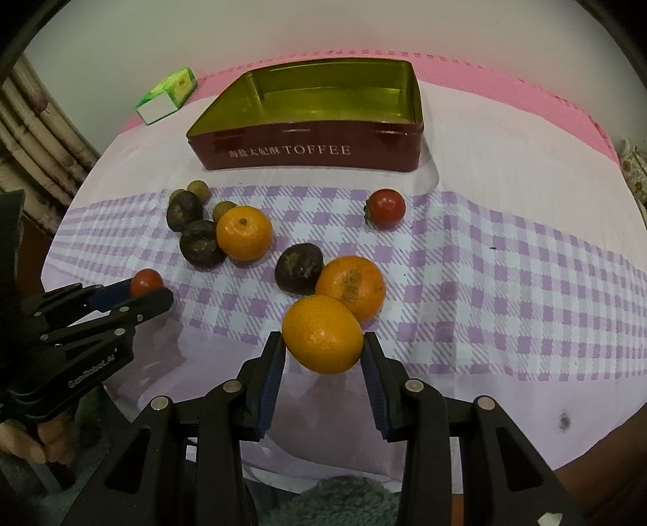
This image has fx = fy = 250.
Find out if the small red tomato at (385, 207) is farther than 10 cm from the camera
yes
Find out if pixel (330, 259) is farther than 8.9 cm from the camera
yes
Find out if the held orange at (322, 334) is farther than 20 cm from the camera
no
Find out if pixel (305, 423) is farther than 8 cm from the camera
yes
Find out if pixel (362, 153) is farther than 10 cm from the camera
yes
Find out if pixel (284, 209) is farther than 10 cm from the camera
yes
